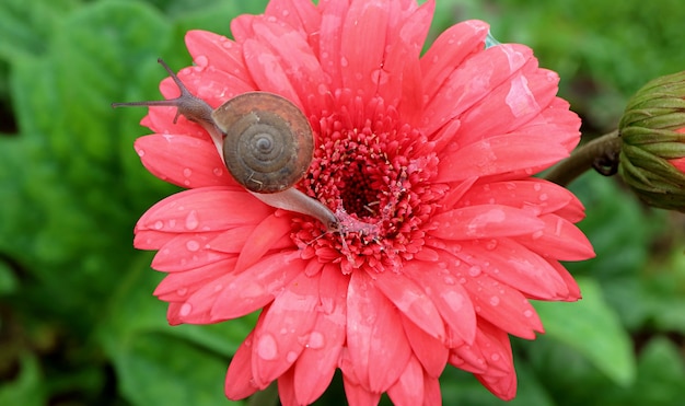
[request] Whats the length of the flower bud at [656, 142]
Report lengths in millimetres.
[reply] 25 mm
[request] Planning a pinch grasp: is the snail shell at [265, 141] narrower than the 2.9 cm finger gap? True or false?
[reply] true
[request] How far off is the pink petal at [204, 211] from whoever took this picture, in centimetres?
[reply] 19.6 cm
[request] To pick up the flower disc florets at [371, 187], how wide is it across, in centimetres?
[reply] 2.9 cm
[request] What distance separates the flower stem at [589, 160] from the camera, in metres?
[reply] 0.219 m
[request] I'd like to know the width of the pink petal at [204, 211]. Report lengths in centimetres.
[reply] 0.8 cm
